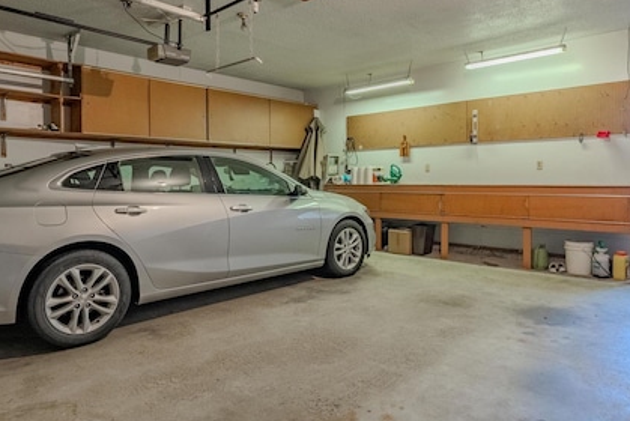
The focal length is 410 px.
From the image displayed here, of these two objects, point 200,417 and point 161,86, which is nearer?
point 200,417

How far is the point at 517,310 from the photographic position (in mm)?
3252

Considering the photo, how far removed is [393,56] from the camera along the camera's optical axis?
5695 mm

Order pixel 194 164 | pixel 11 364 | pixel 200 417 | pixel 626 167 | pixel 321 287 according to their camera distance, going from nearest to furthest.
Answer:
pixel 200 417
pixel 11 364
pixel 194 164
pixel 321 287
pixel 626 167

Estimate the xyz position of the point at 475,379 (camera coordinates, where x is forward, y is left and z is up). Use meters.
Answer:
(2.13, -0.82, -0.85)

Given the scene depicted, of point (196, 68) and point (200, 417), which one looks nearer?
point (200, 417)

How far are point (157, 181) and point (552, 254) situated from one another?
473 cm

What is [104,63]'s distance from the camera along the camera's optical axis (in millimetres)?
5389

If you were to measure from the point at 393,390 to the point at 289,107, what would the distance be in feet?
18.8

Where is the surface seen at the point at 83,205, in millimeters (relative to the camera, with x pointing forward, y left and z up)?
(2644, 1460, 39)

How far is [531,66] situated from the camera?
5.27 metres

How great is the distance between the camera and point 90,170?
279cm

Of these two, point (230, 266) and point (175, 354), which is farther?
point (230, 266)

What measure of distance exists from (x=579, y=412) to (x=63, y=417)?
2.24 m

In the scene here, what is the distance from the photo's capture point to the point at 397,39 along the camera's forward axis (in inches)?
195

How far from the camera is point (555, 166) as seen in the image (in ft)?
17.0

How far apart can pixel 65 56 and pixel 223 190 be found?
3.33 m

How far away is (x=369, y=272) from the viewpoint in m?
4.56

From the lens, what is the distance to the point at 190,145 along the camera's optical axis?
605cm

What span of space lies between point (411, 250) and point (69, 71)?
488 cm

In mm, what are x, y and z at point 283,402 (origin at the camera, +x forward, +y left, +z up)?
(1952, 143, -876)

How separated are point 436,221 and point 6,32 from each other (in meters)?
5.63

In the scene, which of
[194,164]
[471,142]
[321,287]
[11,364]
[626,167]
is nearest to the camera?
[11,364]
